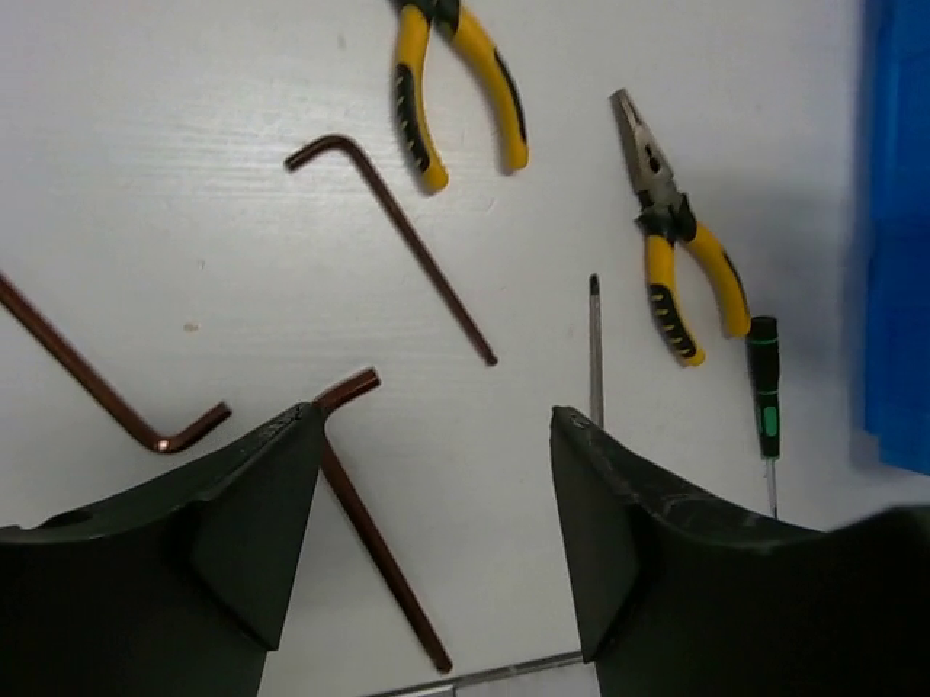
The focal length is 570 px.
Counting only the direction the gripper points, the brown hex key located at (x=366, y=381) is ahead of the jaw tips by 9.0 cm.
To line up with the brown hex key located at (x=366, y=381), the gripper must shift left.
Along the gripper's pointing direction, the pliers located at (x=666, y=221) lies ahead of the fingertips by 18.5 cm.
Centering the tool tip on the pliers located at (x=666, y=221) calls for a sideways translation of 12.6 cm right.
